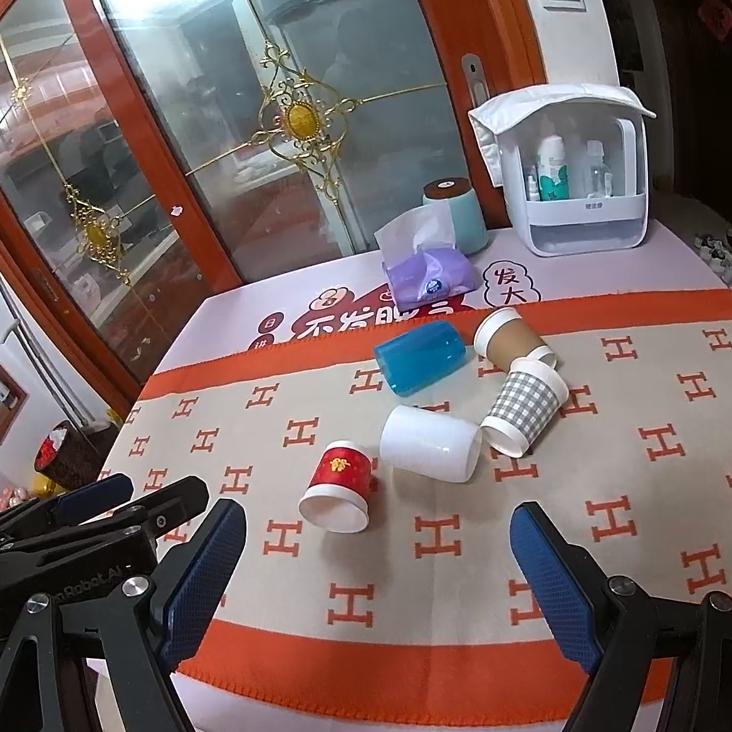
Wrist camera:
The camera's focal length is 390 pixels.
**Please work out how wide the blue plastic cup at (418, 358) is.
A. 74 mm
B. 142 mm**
A.

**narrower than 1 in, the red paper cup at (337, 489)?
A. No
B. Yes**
A.

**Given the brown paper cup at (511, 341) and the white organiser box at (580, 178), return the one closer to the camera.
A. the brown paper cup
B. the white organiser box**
A.

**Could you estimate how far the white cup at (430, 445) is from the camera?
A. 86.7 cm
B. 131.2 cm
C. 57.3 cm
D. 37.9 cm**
D.

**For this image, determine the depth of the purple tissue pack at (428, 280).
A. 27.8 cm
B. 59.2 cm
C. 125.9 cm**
B.

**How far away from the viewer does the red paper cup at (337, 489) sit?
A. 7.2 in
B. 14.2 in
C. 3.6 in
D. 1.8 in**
B.

